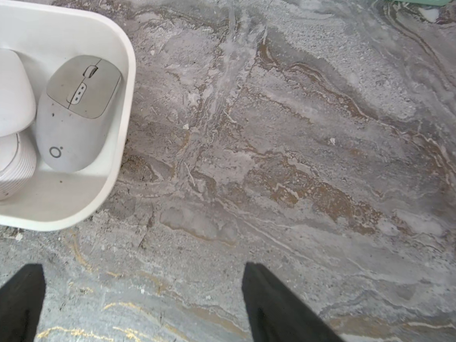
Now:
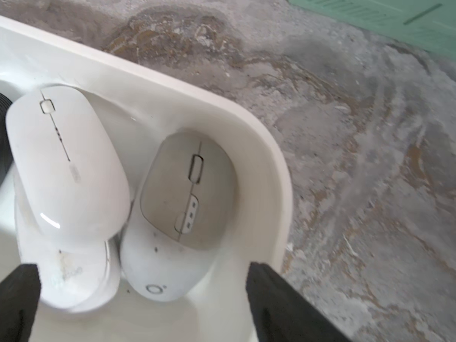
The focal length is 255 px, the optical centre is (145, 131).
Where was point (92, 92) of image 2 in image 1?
[23, 52]
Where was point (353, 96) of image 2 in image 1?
[213, 21]
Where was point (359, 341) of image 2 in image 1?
[249, 181]
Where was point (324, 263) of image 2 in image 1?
[213, 132]
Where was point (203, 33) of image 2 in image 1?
[104, 2]
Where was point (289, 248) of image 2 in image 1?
[186, 127]
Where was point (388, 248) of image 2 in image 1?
[257, 113]
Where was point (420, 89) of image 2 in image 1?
[258, 8]
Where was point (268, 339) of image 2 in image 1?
on the gripper
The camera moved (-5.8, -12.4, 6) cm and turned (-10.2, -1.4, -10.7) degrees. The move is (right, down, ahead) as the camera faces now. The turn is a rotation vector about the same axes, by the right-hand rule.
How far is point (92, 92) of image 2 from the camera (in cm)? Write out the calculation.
Match in image 1: (23, 52)
Lens distortion: small, but non-square pixels can throw off triangulation
Depth by eye ≈ 20.0 cm
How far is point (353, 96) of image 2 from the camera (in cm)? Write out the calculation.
Match in image 1: (213, 21)
Lens distortion: small, but non-square pixels can throw off triangulation
Depth by eye ≈ 20.6 cm
